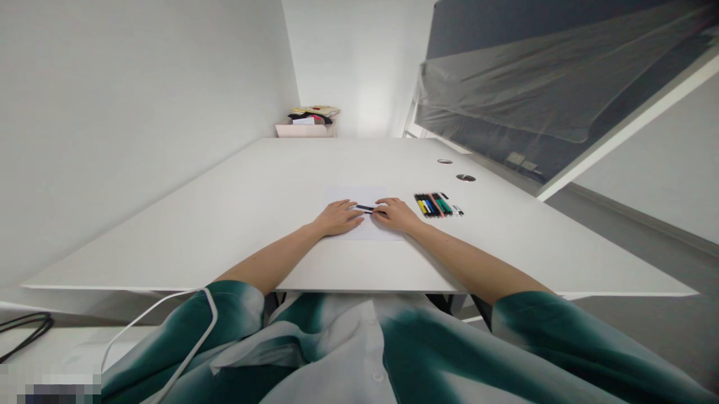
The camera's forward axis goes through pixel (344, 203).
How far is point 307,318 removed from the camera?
318 millimetres

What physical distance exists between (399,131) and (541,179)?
2323 millimetres

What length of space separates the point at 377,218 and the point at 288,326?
0.322 metres

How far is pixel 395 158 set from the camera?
895 millimetres

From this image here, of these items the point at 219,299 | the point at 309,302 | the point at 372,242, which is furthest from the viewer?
the point at 372,242

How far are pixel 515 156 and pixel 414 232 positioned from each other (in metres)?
0.797

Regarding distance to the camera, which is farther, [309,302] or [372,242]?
[372,242]

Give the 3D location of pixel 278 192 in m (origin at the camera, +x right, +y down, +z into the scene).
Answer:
(-0.232, -0.050, 0.614)

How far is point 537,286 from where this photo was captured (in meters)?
0.253

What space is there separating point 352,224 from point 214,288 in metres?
0.293

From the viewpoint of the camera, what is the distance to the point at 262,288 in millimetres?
279

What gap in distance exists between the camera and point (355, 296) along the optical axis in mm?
365

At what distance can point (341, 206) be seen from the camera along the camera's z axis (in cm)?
44.9

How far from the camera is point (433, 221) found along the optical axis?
0.474 m

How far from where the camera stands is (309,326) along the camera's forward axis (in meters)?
0.302

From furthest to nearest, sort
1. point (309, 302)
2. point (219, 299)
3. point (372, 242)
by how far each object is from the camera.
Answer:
point (372, 242) > point (309, 302) > point (219, 299)

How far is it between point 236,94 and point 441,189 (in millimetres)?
1482

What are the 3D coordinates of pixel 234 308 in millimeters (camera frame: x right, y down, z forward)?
(-147, 187, 233)

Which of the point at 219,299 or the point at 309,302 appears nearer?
the point at 219,299

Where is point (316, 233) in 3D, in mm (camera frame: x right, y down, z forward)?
(-60, 90, 384)

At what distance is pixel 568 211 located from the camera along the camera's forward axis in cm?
106.5

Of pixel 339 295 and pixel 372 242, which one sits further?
pixel 372 242

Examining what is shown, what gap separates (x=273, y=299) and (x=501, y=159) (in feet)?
3.947
